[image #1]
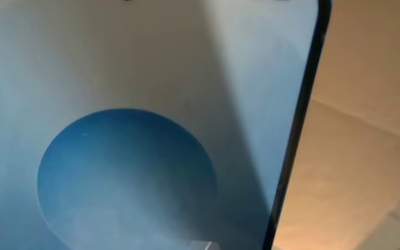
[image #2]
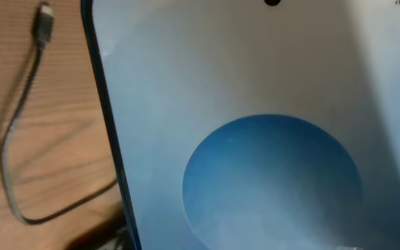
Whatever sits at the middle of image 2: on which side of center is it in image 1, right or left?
left
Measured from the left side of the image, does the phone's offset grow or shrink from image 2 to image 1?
shrink
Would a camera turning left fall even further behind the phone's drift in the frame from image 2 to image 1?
no
